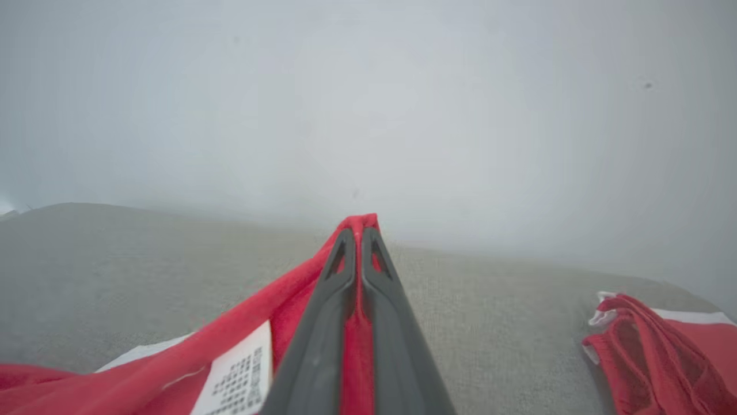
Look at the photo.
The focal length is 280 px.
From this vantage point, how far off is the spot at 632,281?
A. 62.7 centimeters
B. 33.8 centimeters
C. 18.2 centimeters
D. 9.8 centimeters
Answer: B.
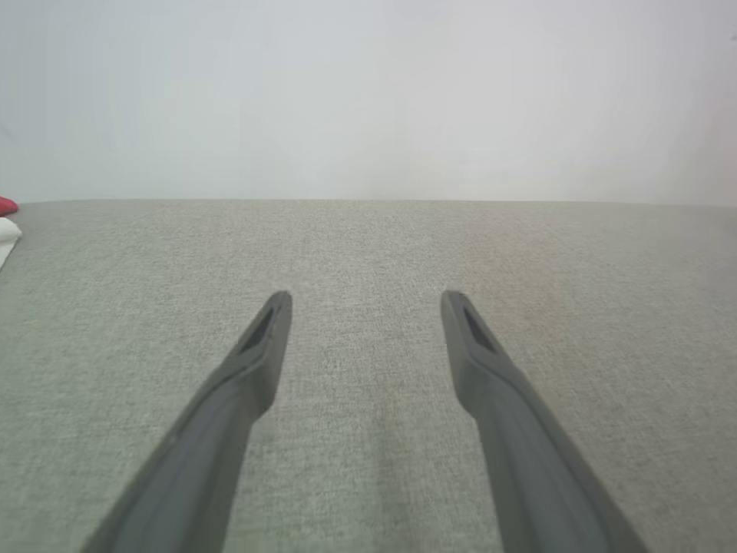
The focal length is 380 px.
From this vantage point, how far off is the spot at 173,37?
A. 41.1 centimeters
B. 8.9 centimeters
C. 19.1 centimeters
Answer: A.
